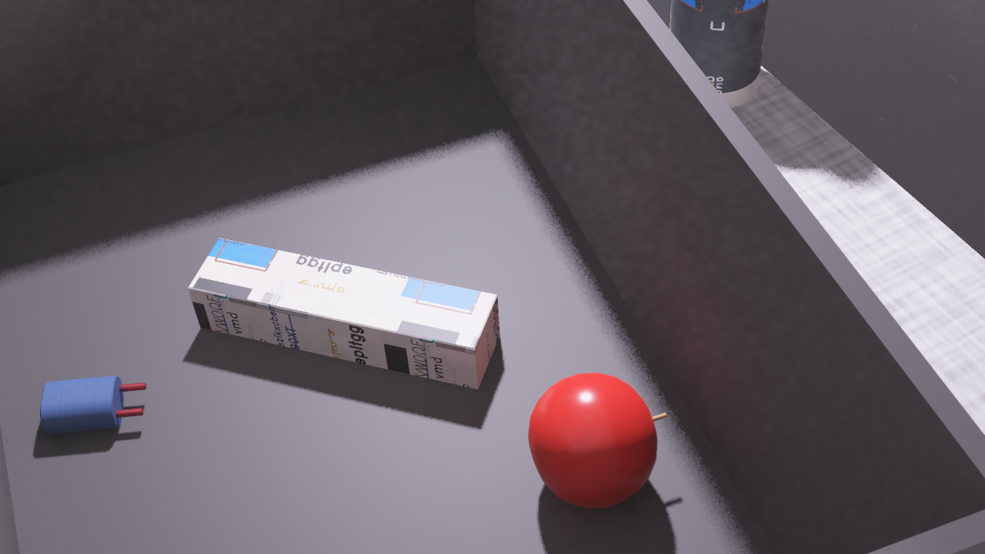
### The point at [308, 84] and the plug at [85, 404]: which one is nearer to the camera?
plug at [85, 404]

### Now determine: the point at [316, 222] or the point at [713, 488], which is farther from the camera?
point at [316, 222]

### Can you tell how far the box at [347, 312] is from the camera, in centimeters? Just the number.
79.2

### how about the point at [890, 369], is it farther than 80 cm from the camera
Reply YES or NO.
NO

